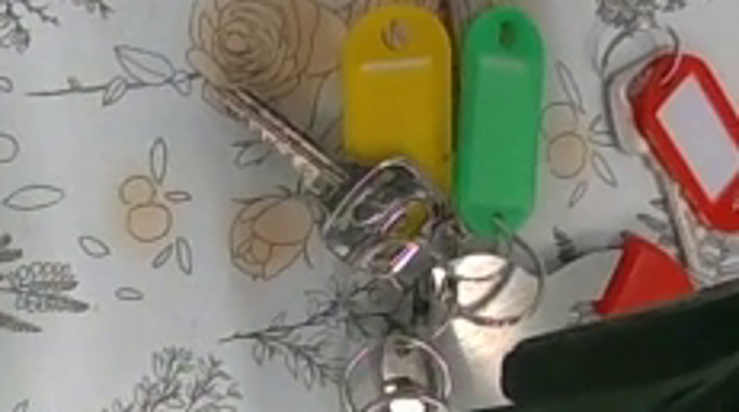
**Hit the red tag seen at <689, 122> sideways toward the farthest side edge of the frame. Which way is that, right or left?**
Left.

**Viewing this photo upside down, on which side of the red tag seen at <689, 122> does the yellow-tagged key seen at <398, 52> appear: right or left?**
Right.

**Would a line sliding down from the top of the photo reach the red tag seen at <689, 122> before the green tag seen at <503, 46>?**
No.

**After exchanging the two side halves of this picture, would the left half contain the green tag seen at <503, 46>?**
Yes.

